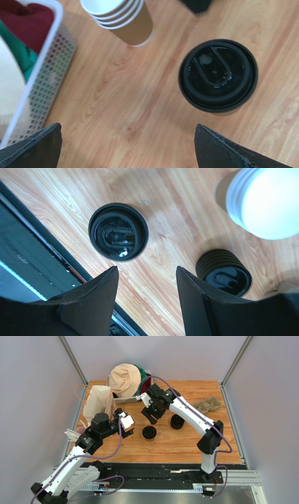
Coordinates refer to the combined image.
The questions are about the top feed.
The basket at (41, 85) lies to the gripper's left.
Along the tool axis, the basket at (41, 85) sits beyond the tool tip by 22.2 cm.
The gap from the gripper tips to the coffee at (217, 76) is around 16.5 cm.
